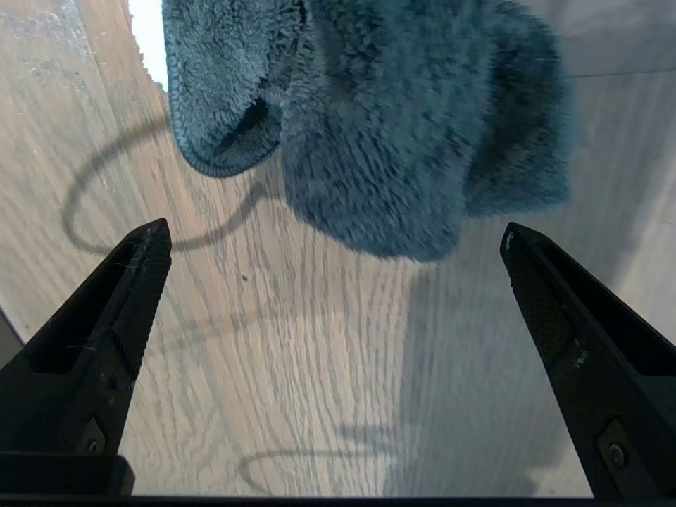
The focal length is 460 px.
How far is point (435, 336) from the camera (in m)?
0.239
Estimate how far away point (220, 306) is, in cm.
24.8
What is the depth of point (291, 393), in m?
0.287
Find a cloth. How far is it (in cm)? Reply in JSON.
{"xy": [383, 127], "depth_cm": 9.9}
